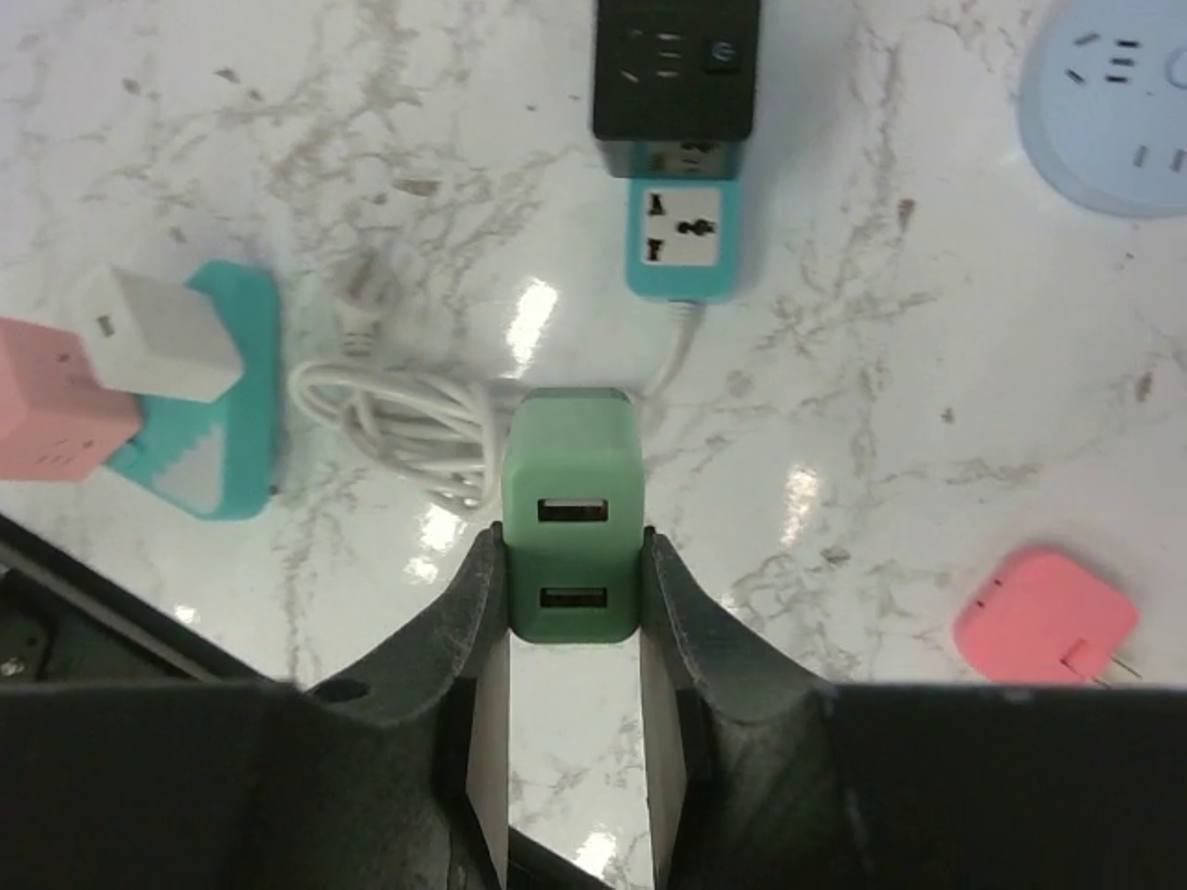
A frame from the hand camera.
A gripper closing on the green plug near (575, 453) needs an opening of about 24 mm.
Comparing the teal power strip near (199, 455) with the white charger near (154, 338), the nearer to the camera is the white charger.
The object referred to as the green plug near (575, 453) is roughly 52 mm long.
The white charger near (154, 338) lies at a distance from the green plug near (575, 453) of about 273 mm.
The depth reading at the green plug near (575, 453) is 127 mm.
